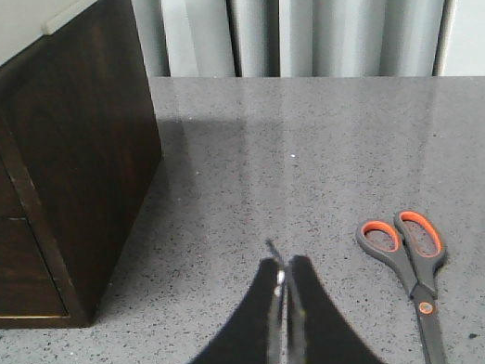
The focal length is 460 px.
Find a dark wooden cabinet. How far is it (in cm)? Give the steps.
Pixel: (80, 138)
Endpoints: (74, 18), (74, 327)
Span in pixels = 327 - 18 = 309 px
True span: about 23.6 cm
Depth = focal length * true span / span in pixels = 460 * 23.6 / 309 = 35.1 cm
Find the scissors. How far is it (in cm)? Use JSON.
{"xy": [417, 274], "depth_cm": 39.3}
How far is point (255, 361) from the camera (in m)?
0.067
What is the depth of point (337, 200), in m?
0.492
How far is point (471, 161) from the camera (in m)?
0.546
